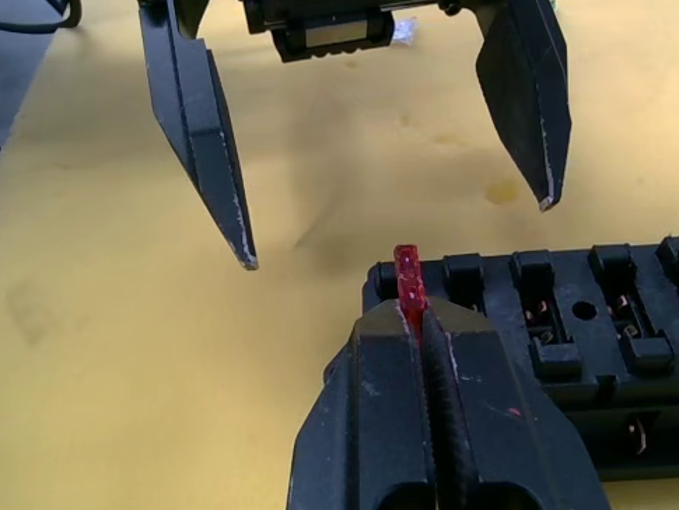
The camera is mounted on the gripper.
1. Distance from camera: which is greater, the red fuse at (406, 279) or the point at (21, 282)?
the point at (21, 282)
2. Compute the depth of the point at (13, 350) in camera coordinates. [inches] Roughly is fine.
6 inches
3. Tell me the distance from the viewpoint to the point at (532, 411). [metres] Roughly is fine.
0.06 metres
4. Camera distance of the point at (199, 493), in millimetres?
120 millimetres
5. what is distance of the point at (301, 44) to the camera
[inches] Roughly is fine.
6 inches
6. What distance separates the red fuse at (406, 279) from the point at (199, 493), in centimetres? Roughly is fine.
7 centimetres
